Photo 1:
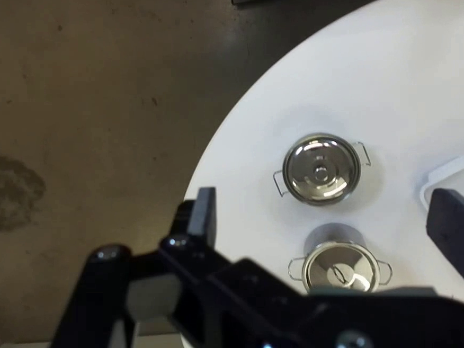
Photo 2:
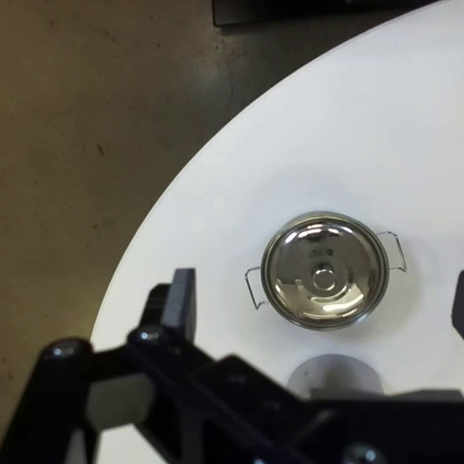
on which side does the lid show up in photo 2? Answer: right
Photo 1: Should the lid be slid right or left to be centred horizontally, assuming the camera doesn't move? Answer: left
